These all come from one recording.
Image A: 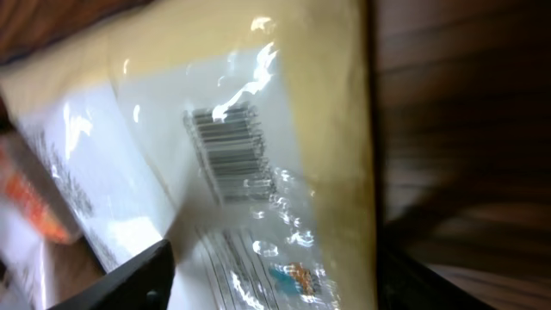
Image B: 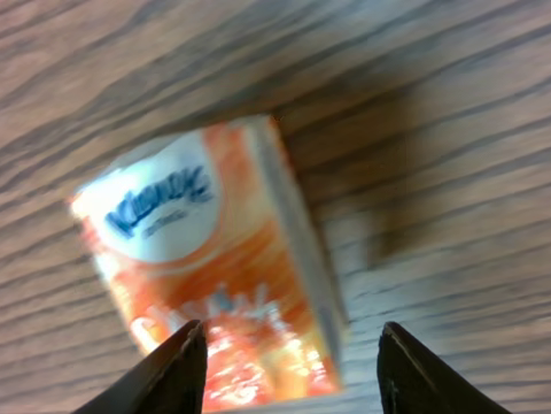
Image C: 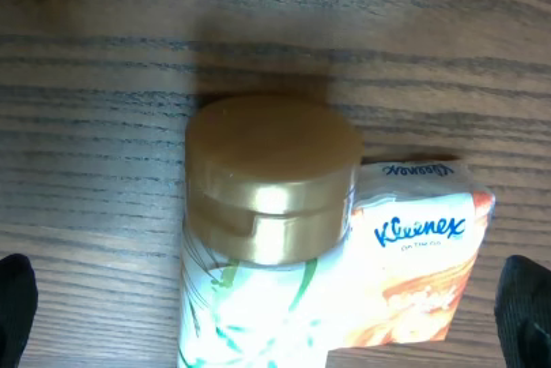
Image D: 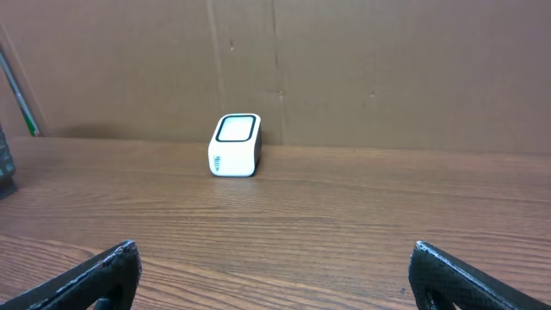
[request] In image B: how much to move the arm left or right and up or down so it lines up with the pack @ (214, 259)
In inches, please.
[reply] Move the gripper 0.7 inches to the left and 0.9 inches up.
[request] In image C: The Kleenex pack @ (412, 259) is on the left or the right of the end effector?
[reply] Hmm, right.
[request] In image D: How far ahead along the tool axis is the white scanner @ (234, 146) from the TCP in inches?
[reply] 15.8 inches forward.
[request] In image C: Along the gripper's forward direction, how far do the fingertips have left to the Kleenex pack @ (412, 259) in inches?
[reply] Approx. 1.6 inches.
